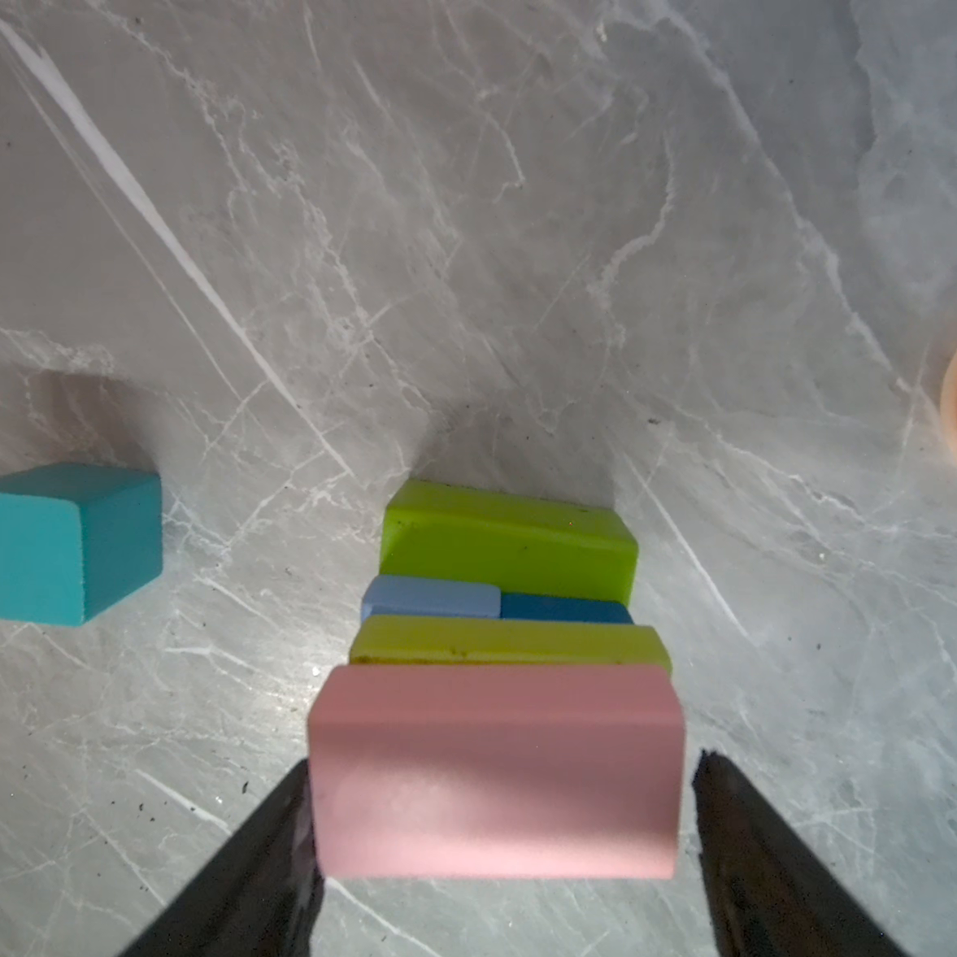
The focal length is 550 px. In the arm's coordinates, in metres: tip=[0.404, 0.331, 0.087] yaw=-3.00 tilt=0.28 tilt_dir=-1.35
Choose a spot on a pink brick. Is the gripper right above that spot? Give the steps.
Pink brick: pixel (498, 769)
Going straight down, the gripper lands at: (506, 786)
Error right in the picture ≈ -0.002 m
Error up in the picture ≈ 0.008 m
Picture right, in the arm's axes = (cos(yaw), sin(yaw)) = (cos(-3.00), sin(-3.00)) = (-0.990, -0.141)
Picture up, in the arm's axes = (-sin(yaw), cos(yaw)) = (0.141, -0.990)
Move = error right · picture right + error up · picture up = -0.002 · (-0.990, -0.141) + 0.008 · (0.141, -0.990) = (0.003, -0.008) m
Goal = tip + move = (0.404, 0.331) + (0.003, -0.008) = (0.407, 0.323) m
Length of the move = √(0.003² + (-0.008)²) = 0.009 m
Lined up (within 0.02 m)? 0.009 < 0.02, so yes
